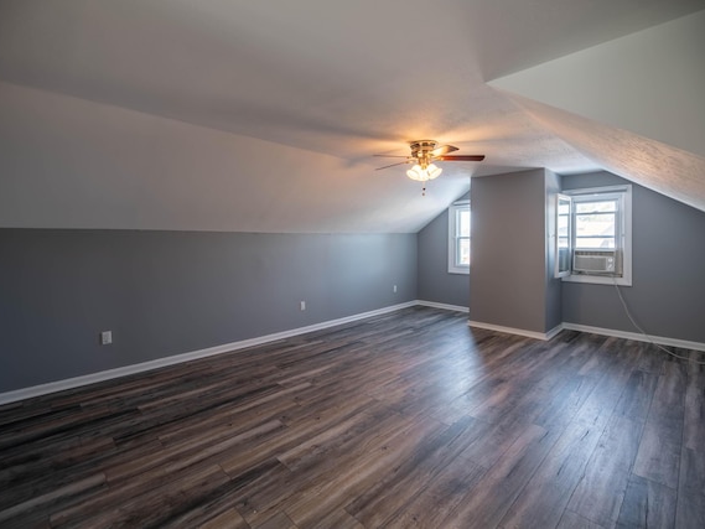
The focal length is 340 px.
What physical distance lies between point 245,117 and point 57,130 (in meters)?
1.37

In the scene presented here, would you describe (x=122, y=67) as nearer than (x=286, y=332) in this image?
Yes

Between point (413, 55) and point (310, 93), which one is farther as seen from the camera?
point (310, 93)

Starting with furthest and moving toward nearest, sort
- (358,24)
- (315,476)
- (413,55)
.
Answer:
(315,476), (413,55), (358,24)

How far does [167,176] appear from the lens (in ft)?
10.6

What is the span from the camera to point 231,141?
124 inches

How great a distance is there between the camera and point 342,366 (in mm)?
3959

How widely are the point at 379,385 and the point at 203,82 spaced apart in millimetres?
2962

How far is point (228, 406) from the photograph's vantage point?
2985 mm

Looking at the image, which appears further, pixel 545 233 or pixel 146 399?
pixel 545 233

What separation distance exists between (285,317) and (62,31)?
13.2 ft

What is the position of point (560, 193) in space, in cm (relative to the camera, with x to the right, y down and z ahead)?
(306, -104, 515)

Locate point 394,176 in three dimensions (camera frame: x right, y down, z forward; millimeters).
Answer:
(576, -1226, 4774)

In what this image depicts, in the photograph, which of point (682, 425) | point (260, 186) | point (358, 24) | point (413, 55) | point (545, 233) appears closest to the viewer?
point (358, 24)

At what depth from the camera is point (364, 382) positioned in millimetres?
3528

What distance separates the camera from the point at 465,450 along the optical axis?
241 cm

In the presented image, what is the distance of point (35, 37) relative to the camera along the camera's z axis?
1.59 metres

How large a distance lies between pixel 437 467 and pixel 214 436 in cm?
162

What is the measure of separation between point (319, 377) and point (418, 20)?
3.19m

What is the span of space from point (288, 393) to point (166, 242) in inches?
88.7

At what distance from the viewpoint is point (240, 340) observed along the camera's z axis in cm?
456

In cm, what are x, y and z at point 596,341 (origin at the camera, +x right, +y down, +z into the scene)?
(336, 106, 484)

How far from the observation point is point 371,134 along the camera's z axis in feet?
10.2
